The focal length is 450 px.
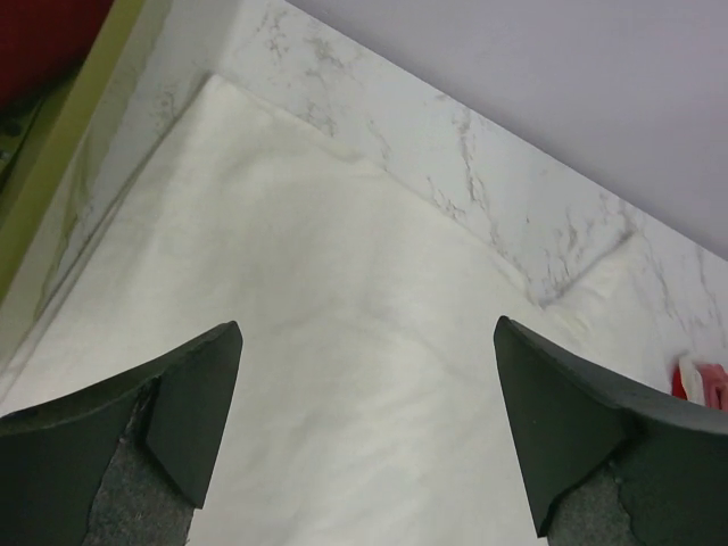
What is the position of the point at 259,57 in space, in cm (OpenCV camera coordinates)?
(-9.3, -18.4, 37.4)

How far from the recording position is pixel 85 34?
0.275 meters

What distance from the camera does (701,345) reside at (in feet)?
1.966

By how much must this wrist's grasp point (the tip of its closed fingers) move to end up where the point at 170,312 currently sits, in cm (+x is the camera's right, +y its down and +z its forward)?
(-14.1, 0.8, 16.8)

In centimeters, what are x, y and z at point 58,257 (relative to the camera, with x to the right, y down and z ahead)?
(-20.6, -1.1, 29.2)

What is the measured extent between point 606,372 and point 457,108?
41.8cm

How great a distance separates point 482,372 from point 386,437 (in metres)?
0.118

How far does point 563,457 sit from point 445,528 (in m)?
0.346

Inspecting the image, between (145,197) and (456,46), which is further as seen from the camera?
(456,46)

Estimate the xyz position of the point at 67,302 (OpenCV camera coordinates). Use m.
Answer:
(-0.200, 0.018, 0.291)

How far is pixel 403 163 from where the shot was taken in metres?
0.424

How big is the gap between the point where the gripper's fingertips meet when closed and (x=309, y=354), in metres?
0.219

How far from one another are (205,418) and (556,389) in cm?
8.7

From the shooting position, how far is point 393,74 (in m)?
0.433

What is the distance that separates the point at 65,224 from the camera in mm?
294

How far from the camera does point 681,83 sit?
387 mm

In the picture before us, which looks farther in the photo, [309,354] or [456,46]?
[456,46]

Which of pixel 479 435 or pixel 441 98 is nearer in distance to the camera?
pixel 479 435

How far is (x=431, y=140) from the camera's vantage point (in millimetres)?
442

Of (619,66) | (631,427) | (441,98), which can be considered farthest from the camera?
(441,98)

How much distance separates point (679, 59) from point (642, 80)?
0.104ft

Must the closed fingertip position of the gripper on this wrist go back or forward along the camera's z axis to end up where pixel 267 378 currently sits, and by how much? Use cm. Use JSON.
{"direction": "forward", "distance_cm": 19.2}

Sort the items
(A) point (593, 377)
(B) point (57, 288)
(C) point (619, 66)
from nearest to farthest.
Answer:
(A) point (593, 377) < (B) point (57, 288) < (C) point (619, 66)

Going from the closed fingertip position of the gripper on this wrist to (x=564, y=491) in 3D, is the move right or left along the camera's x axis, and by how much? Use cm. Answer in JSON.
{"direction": "right", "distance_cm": 4.4}

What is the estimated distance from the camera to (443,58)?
1.396 ft

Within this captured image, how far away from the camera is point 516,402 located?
0.126 meters

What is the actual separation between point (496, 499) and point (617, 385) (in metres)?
0.386
